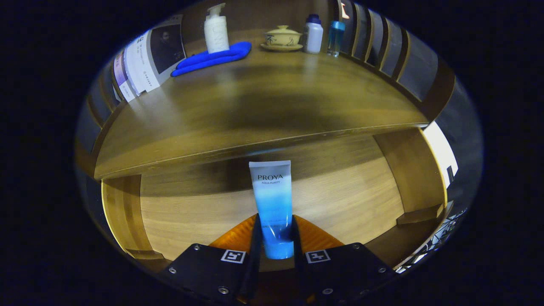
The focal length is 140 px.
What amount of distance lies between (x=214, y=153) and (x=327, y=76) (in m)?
0.158

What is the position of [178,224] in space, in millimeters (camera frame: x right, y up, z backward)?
(-145, -113, -146)

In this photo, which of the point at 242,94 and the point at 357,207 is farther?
the point at 357,207

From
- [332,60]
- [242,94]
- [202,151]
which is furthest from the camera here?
[332,60]

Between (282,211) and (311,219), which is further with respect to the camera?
(311,219)

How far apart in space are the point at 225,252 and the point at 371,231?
0.204m

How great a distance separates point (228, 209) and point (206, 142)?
124mm

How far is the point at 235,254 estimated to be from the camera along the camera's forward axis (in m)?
0.060

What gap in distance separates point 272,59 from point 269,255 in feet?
0.970

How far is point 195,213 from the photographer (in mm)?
157

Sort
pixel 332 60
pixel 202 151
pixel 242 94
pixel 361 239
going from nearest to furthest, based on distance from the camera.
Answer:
pixel 202 151
pixel 242 94
pixel 361 239
pixel 332 60

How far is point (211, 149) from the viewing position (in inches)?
2.97

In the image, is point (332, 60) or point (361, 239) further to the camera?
point (332, 60)

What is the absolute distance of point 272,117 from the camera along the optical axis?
8.8cm

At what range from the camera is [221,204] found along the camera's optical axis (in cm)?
16.5

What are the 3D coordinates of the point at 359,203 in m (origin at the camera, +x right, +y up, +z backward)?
(0.122, -0.076, -0.167)

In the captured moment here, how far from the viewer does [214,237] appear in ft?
0.470

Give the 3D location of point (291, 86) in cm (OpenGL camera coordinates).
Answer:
(1.4, 7.7, -11.2)

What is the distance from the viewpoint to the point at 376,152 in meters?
0.201

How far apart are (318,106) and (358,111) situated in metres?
0.036

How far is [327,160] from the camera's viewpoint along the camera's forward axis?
19.4cm

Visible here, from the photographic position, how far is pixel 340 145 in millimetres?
205

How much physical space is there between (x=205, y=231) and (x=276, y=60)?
0.984 feet
